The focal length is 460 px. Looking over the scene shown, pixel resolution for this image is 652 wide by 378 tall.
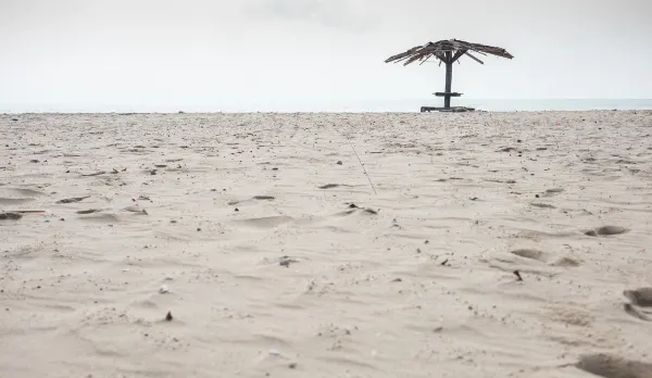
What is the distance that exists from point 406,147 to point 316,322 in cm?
491

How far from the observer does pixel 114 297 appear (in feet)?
6.39

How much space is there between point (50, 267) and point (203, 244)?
0.74 meters

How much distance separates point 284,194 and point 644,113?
12.8 m

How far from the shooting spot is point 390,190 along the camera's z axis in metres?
3.84

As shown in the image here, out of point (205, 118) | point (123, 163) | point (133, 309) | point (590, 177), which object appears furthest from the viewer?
point (205, 118)

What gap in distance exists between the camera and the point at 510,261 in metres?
2.32

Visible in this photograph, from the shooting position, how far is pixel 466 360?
153 centimetres

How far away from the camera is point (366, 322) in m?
1.75

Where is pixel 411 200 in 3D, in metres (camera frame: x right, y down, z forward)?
(0.65, 0.09, 3.51)

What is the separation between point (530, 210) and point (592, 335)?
1650mm

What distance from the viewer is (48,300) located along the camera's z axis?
75.4 inches

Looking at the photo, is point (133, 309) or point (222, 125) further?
point (222, 125)

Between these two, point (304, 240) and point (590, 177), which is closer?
point (304, 240)

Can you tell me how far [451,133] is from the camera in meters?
8.22

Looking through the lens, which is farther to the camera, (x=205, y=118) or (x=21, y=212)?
(x=205, y=118)

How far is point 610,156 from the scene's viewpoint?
5316 mm

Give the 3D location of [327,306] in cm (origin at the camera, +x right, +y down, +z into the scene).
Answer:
(1, 48, 187)

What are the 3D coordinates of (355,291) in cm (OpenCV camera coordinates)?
(13, 44, 200)

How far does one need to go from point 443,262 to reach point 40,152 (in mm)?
5499

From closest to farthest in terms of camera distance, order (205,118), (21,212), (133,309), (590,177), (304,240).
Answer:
1. (133,309)
2. (304,240)
3. (21,212)
4. (590,177)
5. (205,118)

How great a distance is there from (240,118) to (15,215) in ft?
30.4

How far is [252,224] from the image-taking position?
2.97 m
